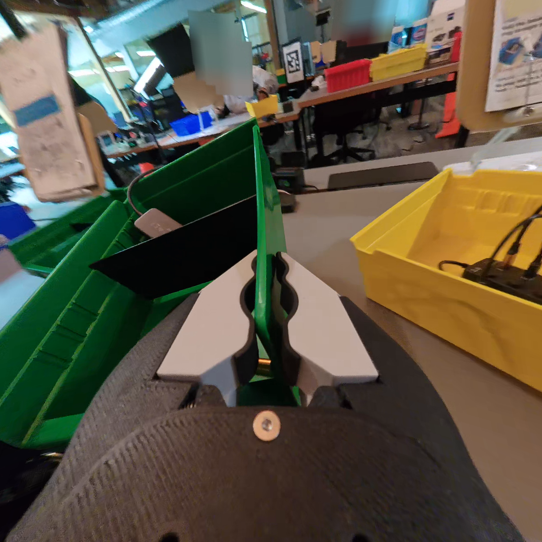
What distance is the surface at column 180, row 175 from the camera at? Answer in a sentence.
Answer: It's 306 mm away.
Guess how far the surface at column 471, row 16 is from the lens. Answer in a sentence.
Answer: The depth is 318 mm.
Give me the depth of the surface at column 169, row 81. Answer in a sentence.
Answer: The camera is 3258 mm from the surface at column 169, row 81.
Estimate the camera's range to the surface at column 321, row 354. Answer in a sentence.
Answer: It's 70 mm away.
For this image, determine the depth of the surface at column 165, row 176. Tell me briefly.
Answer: Depth: 307 mm.
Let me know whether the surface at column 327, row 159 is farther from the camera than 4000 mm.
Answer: nope
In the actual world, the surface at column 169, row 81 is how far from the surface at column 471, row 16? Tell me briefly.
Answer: Best guess: 4153 mm.
